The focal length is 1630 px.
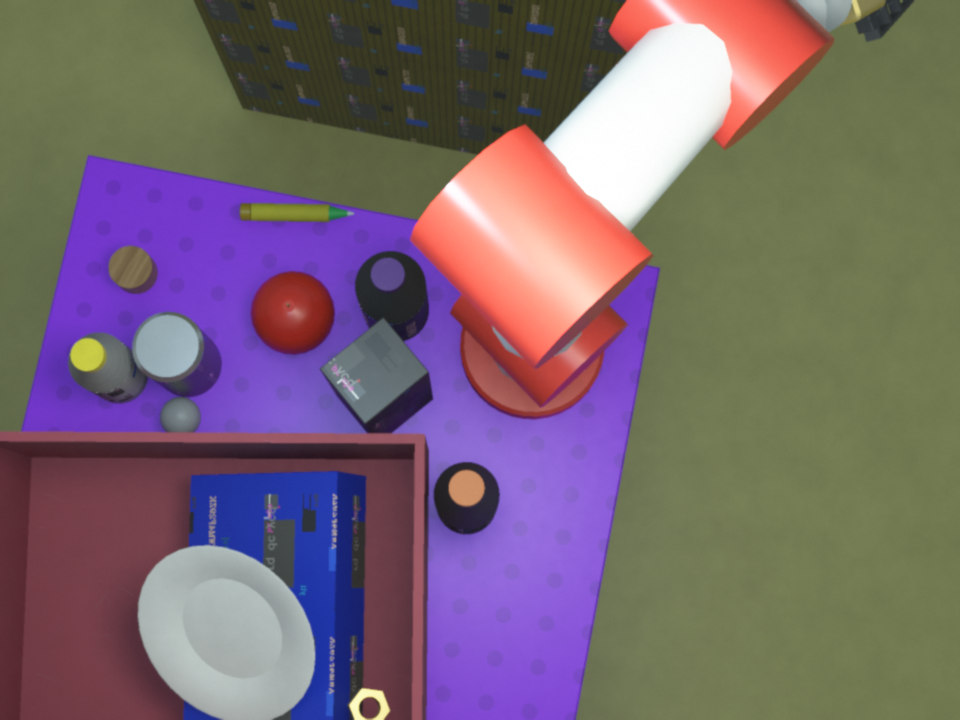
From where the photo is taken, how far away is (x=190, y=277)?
1.641 meters

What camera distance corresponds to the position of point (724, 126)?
1.136 metres

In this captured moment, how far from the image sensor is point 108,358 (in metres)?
1.503

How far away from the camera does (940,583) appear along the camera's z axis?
7.768 feet

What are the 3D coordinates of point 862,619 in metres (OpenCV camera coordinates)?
(0.552, 0.375, 2.359)

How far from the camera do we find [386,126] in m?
2.402

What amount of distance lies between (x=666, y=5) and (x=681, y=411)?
1.331 metres

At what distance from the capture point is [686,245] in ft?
7.998

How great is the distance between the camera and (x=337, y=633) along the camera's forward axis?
148.0cm

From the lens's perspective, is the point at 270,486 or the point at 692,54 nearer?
the point at 692,54

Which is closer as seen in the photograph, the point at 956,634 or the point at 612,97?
the point at 612,97

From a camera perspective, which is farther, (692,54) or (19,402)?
(19,402)

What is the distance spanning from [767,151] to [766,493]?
51.4cm

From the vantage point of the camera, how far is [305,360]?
1.629 m

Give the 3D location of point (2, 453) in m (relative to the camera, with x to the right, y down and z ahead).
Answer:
(-0.441, 0.086, 1.508)

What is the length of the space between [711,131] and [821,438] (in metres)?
1.349

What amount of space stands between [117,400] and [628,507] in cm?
98.5
